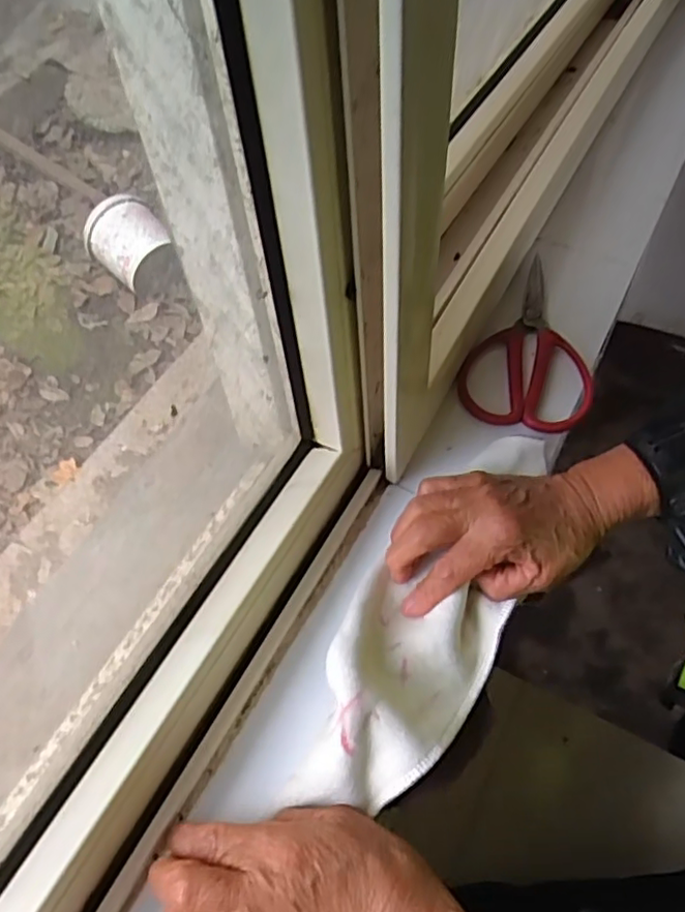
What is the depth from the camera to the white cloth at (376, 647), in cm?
38.7
